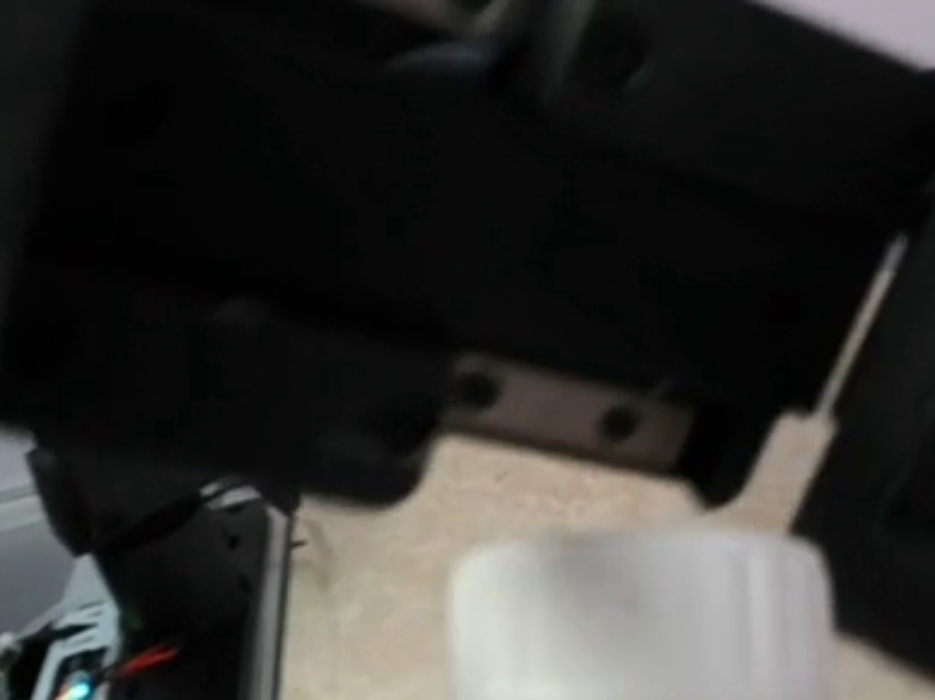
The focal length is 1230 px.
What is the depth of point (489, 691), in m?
0.081
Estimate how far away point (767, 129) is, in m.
0.131
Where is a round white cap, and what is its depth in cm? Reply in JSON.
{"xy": [646, 626], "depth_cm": 8.0}
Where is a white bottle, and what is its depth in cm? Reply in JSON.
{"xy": [646, 674], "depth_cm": 7.8}
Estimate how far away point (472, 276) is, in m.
0.131
